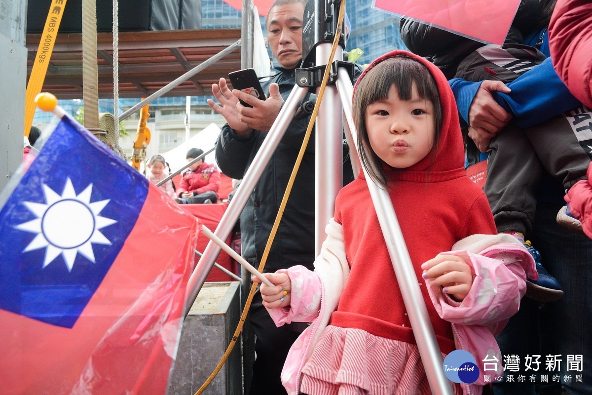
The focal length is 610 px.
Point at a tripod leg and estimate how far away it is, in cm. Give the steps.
Pixel: (243, 193)
Endpoints: (184, 311), (300, 87)
Size in the image = √((300 − 184)² + (311 − 87)²) = 252 px
Actual size ≈ 59.3 cm
Depth = focal length × actual size ÷ size in the image = 610 × 59.3 ÷ 252 = 143.5 cm
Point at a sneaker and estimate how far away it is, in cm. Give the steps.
Pixel: (543, 281)
Endpoints: (527, 240), (549, 301)
Size in the image = √((549 − 527)² + (301 − 240)²) = 65 px
Actual size ≈ 14.5 cm
Depth = focal length × actual size ÷ size in the image = 610 × 14.5 ÷ 65 = 136.1 cm
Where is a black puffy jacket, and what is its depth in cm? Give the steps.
Pixel: (274, 188)
Endpoints: (279, 69), (281, 268)
Size in the image = √((281 − 279)² + (268 − 69)²) = 199 px
Actual size ≈ 58.9 cm
Depth = focal length × actual size ÷ size in the image = 610 × 58.9 ÷ 199 = 180.5 cm
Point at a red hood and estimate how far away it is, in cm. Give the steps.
Pixel: (448, 130)
Endpoints: (410, 52), (454, 172)
Size in the image = √((454 − 410)² + (172 − 52)²) = 128 px
Actual size ≈ 27.4 cm
Depth = focal length × actual size ÷ size in the image = 610 × 27.4 ÷ 128 = 130.6 cm
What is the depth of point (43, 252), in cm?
110.1
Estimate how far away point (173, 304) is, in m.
1.16
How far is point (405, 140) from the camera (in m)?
1.28
